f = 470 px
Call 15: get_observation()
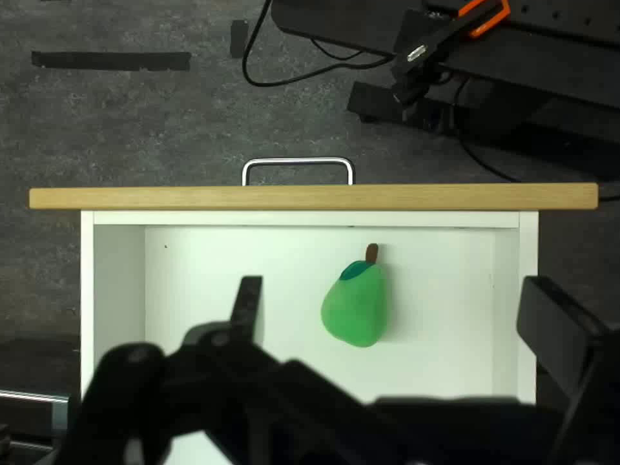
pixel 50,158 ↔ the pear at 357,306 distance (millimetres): 1279
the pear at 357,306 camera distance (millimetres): 396
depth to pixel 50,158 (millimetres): 1358
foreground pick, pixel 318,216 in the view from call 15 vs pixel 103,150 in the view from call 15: pixel 318,216 in the view from call 15
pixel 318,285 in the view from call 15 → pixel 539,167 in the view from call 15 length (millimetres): 838
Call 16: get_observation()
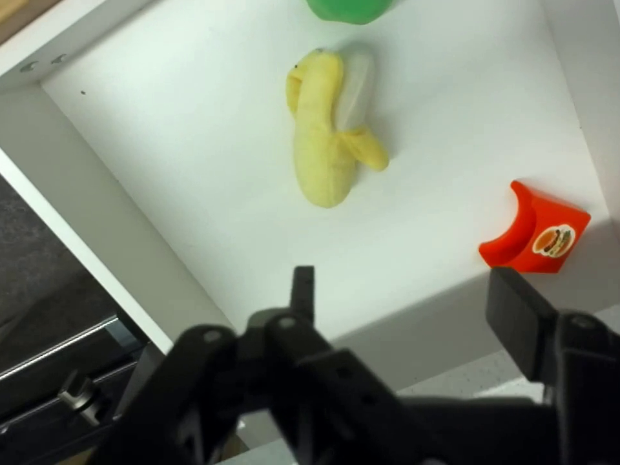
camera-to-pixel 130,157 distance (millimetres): 408
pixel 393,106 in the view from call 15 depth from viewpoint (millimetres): 1099
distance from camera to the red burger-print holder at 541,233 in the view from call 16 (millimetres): 419
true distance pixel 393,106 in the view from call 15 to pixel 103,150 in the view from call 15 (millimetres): 810
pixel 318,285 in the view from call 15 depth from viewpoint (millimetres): 497
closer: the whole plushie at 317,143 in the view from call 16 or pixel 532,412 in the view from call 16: pixel 532,412 in the view from call 16
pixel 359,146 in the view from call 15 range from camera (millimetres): 1184
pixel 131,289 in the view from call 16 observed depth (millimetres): 354
